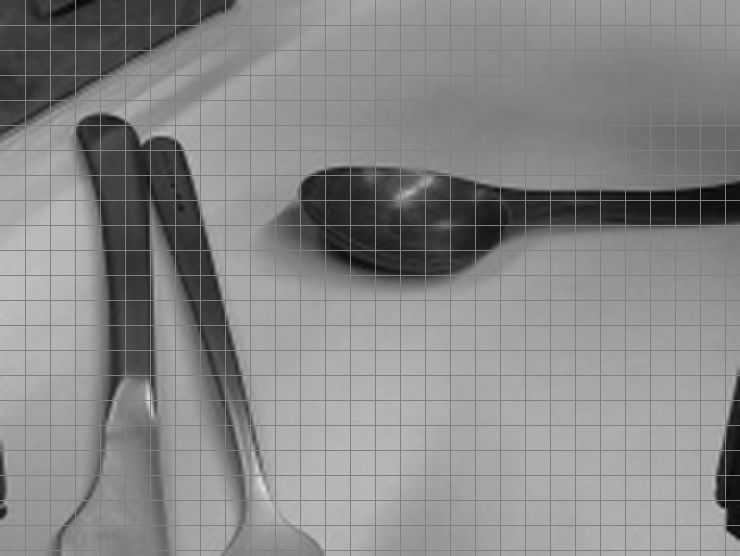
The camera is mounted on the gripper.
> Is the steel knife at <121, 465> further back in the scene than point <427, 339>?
No
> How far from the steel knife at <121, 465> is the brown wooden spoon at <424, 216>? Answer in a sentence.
Going straight from the brown wooden spoon at <424, 216> to the steel knife at <121, 465> covers 4.4 in.
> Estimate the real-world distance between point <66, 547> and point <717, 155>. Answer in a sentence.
The estimated distance from point <717, 155> to point <66, 547> is 10.8 in.
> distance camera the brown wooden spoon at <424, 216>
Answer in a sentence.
Relative to the camera, the brown wooden spoon at <424, 216> sits at a depth of 8.7 in.
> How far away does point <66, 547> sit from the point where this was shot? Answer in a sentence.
The z-distance from the camera to point <66, 547> is 5.5 in.
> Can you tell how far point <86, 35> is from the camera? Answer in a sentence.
From the viewpoint of this photo, point <86, 35> is 9.2 in away.
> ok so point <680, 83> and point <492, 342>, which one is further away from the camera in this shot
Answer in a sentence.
Out of point <680, 83> and point <492, 342>, the one further from the camera is point <680, 83>.
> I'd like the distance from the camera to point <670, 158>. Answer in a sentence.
Point <670, 158> has a depth from the camera of 11.6 in.
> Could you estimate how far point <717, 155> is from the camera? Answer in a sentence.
Point <717, 155> is at a depth of 12.0 in.
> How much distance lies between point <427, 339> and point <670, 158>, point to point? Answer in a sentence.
The distance separating point <427, 339> and point <670, 158> is roughly 5.8 in.
